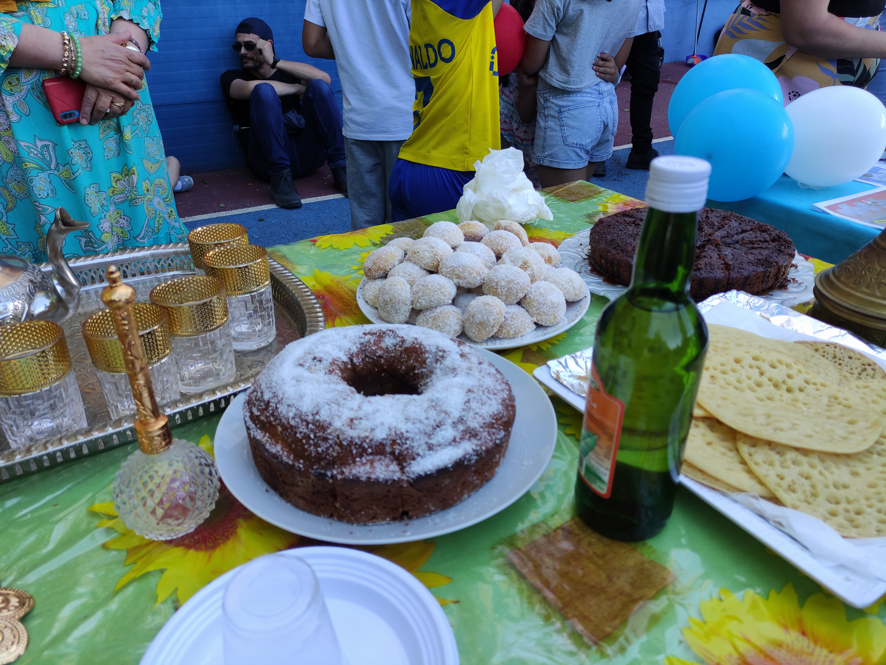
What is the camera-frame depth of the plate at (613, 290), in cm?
78.5
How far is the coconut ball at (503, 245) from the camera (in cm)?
75.9
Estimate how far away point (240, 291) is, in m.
0.613
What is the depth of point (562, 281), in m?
0.676
